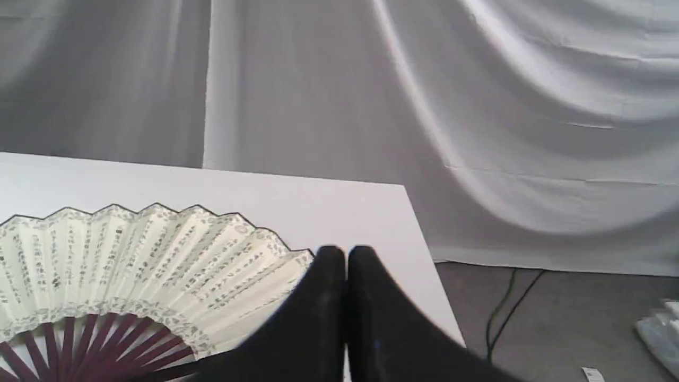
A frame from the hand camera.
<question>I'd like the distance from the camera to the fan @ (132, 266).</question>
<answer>55.3 cm</answer>
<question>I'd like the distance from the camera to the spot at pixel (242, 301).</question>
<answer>52.7 cm</answer>
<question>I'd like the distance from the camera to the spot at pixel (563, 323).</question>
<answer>168.9 cm</answer>
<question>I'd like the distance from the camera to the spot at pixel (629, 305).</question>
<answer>182.0 cm</answer>
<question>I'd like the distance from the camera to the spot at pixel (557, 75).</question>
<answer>158.9 cm</answer>
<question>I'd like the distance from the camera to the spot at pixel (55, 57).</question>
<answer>141.6 cm</answer>
